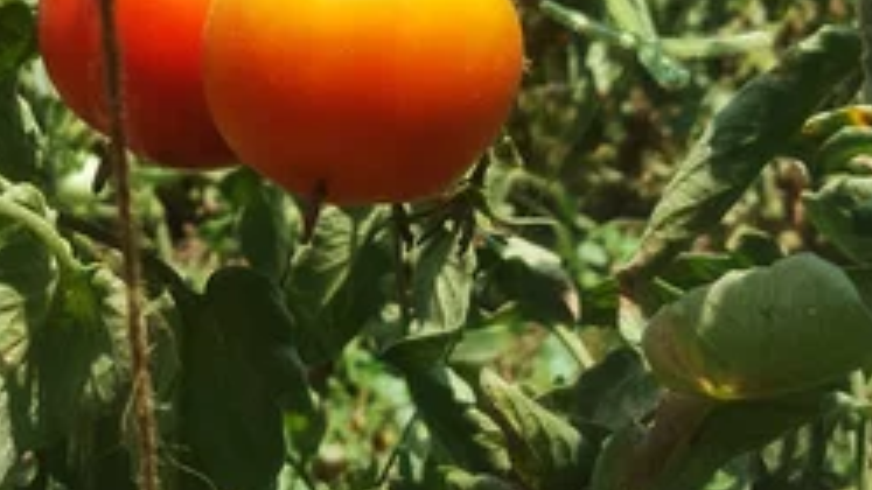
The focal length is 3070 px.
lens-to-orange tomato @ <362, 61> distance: 61.4 centimeters
